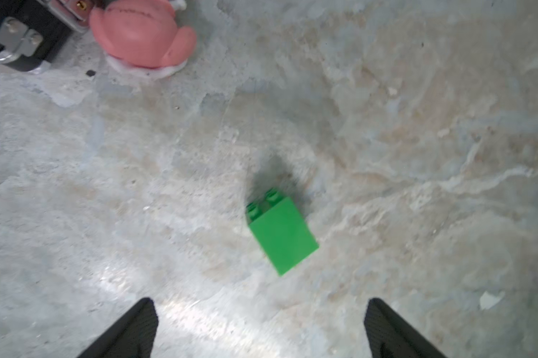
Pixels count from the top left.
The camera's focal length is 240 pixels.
Question: How far ahead of your fingertips is the green brick, counting only the way the gripper faces? No need to be exact.
Answer: 6 centimeters

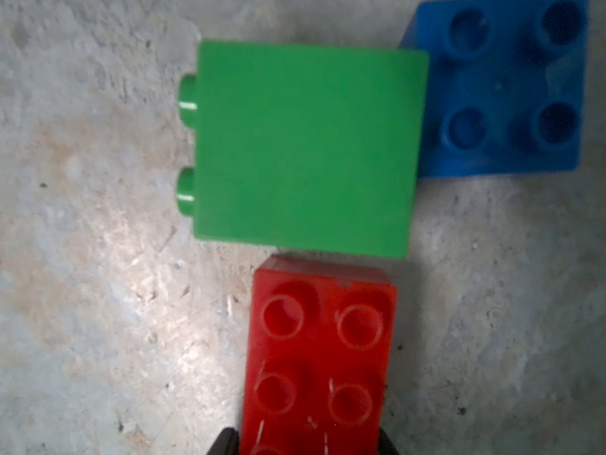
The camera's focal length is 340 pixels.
Question: How far ahead of your fingertips is the blue brick at (500, 91), counting only the way the gripper faces? No need to be exact.
Answer: 1 centimeter

